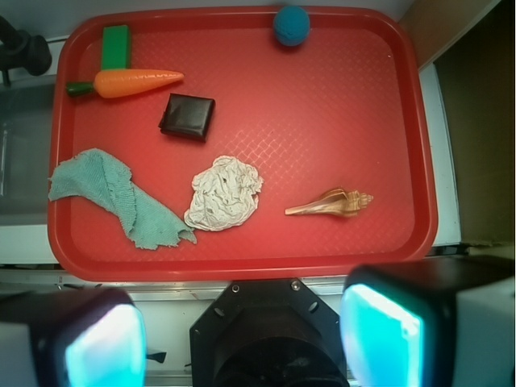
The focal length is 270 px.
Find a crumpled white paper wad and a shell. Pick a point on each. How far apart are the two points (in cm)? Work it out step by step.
Crumpled white paper wad: pixel (226, 193), depth ~ 26.6 cm
Shell: pixel (334, 203), depth ~ 26.8 cm
Difference in the image plane ~ 10.9 cm
Depth difference = 26.8 - 26.6 = 0.2 cm
Total distance = sqrt(difference in the image plane**2 + depth difference**2) = sqrt(10.9**2 + 0.2**2) = 10.9 cm
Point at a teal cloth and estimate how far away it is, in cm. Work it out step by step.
Pixel: (112, 197)
Edges: (58, 165), (196, 240)
Span in the image = sqrt((196 - 58)**2 + (240 - 165)**2) = 157 px
Actual span ~ 17.2 cm
Depth = focal length * actual span / span in the image = 270 * 17.2 / 157 = 29.6 cm
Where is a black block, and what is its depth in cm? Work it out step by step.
Pixel: (188, 118)
Edges: (164, 111), (210, 121)
Span in the image = sqrt((210 - 164)**2 + (121 - 111)**2) = 47 px
Actual span ~ 4.9 cm
Depth = focal length * actual span / span in the image = 270 * 4.9 / 47 = 28.1 cm
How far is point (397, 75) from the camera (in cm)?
30.1
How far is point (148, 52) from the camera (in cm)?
30.1
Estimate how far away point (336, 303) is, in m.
0.282
